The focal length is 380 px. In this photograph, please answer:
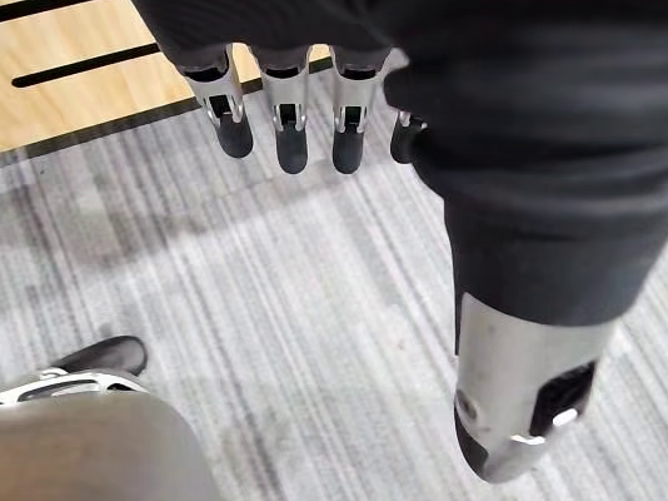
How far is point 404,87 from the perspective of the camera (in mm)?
64

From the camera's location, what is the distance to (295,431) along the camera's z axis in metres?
0.584

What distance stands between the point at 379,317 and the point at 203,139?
16.85 inches

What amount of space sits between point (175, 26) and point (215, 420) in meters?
0.587

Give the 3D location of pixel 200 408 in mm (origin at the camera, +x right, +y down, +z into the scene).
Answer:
(-202, 240, 569)

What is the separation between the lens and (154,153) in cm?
63.5

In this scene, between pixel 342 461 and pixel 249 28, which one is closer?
pixel 249 28

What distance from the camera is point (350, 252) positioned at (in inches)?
25.74

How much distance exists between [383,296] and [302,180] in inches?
9.64

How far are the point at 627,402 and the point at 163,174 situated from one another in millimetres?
903

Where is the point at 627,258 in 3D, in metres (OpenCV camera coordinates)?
(0.047, 0.001, 0.062)

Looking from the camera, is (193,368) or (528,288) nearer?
(528,288)

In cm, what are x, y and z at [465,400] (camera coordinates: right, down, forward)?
(3.3, 3.8, 9.5)

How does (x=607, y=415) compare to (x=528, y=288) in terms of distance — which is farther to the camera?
(x=607, y=415)

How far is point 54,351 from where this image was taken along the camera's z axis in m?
0.545

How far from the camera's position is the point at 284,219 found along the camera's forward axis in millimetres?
646

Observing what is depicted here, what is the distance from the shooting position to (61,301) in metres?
0.561

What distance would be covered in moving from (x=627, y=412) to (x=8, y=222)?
3.532ft

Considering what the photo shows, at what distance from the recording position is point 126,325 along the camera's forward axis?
1.870 ft

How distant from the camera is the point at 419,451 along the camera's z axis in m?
0.604

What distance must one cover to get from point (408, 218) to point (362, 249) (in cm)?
10.5
